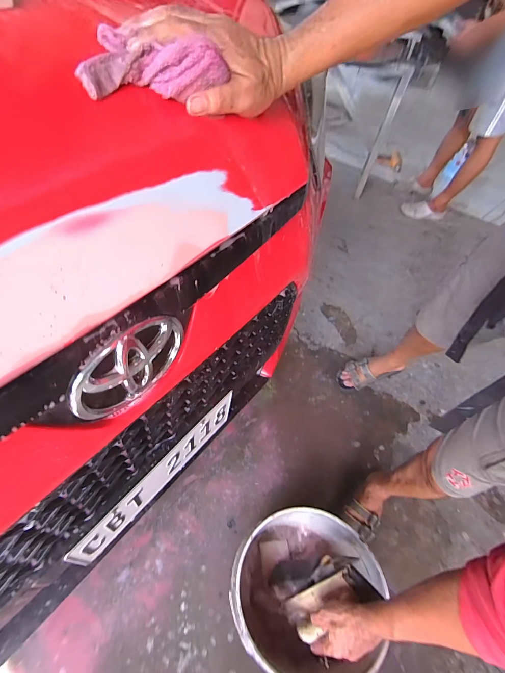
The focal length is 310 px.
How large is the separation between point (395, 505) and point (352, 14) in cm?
115.3

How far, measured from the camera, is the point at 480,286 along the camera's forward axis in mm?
658

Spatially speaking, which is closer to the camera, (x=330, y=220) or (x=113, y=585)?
(x=113, y=585)

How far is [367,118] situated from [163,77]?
7.730 ft

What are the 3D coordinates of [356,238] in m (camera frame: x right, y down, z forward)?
(0.576, -0.540, 1.962)

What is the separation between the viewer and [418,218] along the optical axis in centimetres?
219.0

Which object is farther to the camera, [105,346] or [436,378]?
[436,378]

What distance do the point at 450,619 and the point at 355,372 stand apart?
91.9cm

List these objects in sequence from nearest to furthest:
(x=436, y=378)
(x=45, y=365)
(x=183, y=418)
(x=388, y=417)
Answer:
1. (x=45, y=365)
2. (x=183, y=418)
3. (x=388, y=417)
4. (x=436, y=378)

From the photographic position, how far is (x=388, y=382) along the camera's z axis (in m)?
1.36

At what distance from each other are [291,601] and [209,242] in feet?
2.36

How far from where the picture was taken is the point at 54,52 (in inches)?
12.51

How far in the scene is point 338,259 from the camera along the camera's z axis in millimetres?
1809

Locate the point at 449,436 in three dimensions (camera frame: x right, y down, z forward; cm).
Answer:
(37.0, 19.9, 63.7)

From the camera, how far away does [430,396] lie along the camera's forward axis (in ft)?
4.36

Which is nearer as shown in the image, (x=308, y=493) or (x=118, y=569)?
(x=118, y=569)

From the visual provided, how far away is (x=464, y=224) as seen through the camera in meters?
2.27

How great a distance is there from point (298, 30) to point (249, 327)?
35.2 cm

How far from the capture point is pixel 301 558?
72.6 centimetres

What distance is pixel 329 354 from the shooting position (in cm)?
138.7

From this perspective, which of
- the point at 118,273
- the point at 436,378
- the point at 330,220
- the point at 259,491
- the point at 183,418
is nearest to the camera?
the point at 118,273

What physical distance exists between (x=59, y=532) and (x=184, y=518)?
60.4 cm

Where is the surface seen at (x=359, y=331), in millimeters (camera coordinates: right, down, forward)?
(464, -5, 1498)
